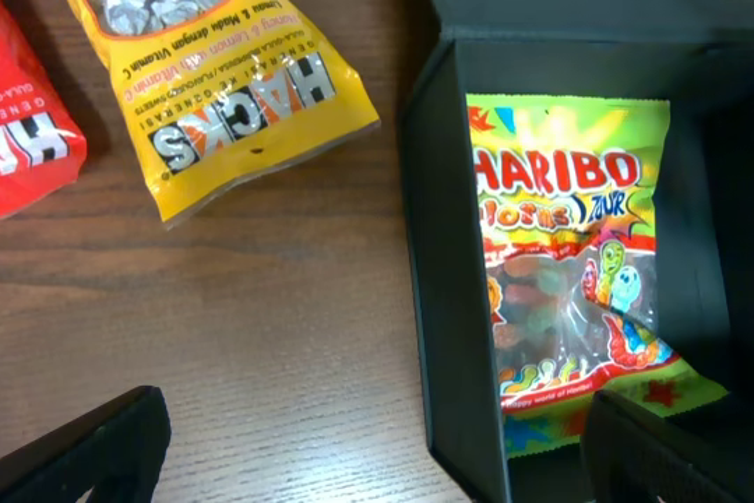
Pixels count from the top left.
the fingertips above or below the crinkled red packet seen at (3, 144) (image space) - below
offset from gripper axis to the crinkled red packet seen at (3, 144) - left: 15.2 cm; up: 3.1 cm
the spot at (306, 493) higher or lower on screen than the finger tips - lower
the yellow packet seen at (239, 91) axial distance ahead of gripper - 15.0 cm
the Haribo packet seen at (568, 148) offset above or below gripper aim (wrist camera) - up: 1.6 cm
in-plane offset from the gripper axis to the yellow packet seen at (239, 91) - left: 6.1 cm; up: 4.7 cm
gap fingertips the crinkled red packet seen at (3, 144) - 19.3 cm
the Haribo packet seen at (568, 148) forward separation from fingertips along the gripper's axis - 16.9 cm
